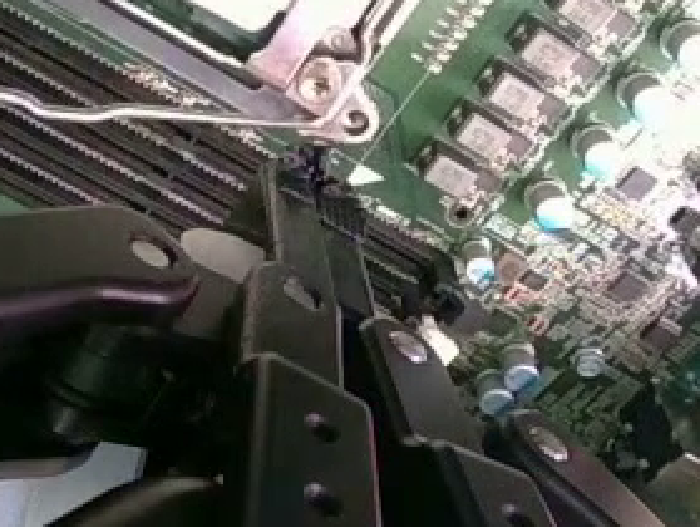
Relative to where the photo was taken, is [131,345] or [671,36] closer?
[131,345]

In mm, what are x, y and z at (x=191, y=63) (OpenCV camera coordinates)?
(-32, -41, 201)

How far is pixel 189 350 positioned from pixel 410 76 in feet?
0.366

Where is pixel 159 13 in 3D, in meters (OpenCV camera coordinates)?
(-0.038, -0.049, 0.193)

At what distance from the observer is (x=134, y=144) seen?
20.5 cm

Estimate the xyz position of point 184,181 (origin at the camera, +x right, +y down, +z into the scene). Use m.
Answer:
(-0.036, -0.018, 0.212)

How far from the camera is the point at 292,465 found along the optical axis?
86 millimetres

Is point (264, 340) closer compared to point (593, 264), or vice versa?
point (264, 340)

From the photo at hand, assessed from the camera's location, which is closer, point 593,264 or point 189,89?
point 189,89

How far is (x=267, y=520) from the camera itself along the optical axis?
0.077 meters

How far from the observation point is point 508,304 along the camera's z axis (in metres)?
0.236

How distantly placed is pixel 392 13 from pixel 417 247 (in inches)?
2.13

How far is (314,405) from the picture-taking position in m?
0.097

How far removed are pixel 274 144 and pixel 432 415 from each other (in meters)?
0.110

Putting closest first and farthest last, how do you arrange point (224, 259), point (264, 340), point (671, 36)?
point (264, 340)
point (224, 259)
point (671, 36)

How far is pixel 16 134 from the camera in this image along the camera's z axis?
203 mm

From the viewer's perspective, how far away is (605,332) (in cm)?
24.2

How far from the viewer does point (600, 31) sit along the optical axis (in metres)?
0.202

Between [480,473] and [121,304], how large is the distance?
0.040 meters

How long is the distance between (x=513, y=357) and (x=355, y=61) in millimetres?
83

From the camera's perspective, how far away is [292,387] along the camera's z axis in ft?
0.318

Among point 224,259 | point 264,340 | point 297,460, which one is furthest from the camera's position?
point 224,259

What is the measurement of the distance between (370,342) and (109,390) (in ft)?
0.114
